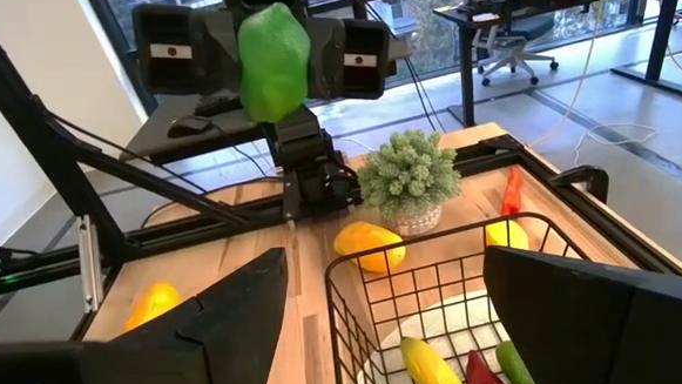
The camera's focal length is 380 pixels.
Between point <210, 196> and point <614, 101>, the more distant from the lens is point <614, 101>.
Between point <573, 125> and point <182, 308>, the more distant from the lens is point <573, 125>.
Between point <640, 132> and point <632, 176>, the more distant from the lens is point <640, 132>.
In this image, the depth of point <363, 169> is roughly two feet.
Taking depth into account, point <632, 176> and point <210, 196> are seven feet apart.
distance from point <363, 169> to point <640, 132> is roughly eight feet
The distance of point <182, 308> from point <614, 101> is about eleven feet.
